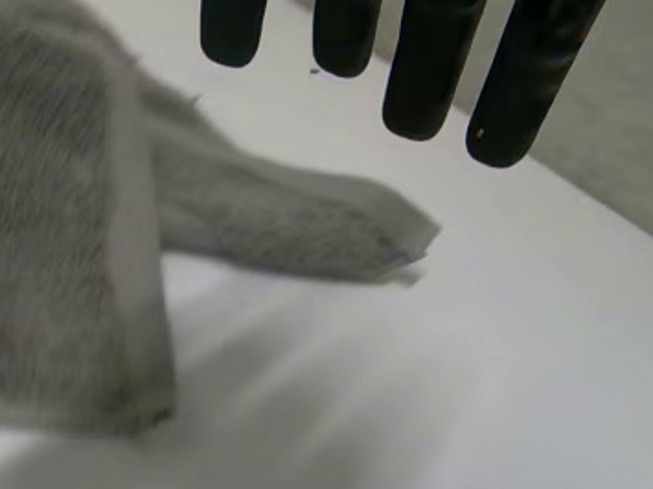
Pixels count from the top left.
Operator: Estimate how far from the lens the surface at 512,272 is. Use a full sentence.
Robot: Along the camera's viewing axis, the surface at 512,272 is 17.6 inches out.
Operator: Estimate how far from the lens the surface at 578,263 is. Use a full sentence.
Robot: Along the camera's viewing axis, the surface at 578,263 is 19.6 inches out.
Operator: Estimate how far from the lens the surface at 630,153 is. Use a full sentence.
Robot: Along the camera's viewing axis, the surface at 630,153 is 23.5 inches out.
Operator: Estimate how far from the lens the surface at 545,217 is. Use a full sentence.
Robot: Along the camera's viewing axis, the surface at 545,217 is 21.1 inches out.
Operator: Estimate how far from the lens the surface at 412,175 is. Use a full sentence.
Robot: Along the camera's viewing axis, the surface at 412,175 is 19.1 inches out.
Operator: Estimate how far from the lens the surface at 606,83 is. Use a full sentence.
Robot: Along the camera's viewing axis, the surface at 606,83 is 23.2 inches out.
